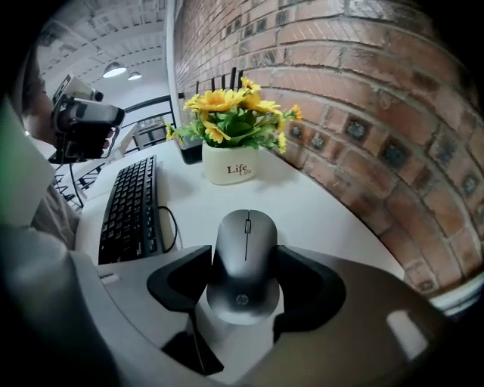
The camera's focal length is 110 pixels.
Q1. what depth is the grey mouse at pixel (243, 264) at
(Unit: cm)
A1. Approx. 7.6 cm.

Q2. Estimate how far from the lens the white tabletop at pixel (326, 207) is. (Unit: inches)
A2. Approx. 7.9 in.

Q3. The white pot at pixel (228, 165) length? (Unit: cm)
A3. Approx. 11.0 cm.

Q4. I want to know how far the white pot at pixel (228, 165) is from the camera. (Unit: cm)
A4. Approx. 20.4 cm.

